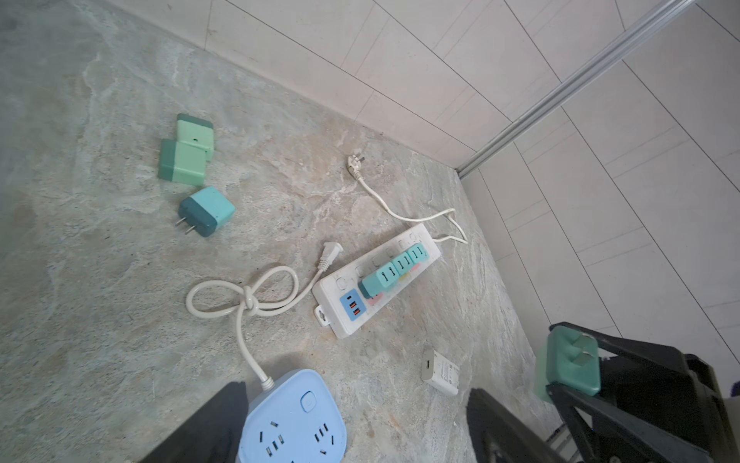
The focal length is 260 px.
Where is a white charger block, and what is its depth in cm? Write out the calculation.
Position in the image: (440, 372)
Edges: (422, 361), (458, 383)
Size in the image = √((458 − 422)² + (383 − 361)²) = 42 px
Actual size ≈ 6.6 cm
Depth = focal length × actual size ÷ size in the image = 260 × 6.6 ÷ 42 = 40.9 cm
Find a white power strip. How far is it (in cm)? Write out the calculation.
Position in the image: (337, 291)
Edges: (360, 257), (389, 301)
Size in the image = √((389 − 360)² + (301 − 257)²) = 53 px
Actual size ≈ 7.6 cm
Depth = focal length × actual size ÷ size in the image = 260 × 7.6 ÷ 53 = 37.3 cm
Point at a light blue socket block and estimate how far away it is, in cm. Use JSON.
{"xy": [384, 277], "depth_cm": 34.7}
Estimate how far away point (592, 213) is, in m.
0.640
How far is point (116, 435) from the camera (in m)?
0.201
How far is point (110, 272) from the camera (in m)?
0.239
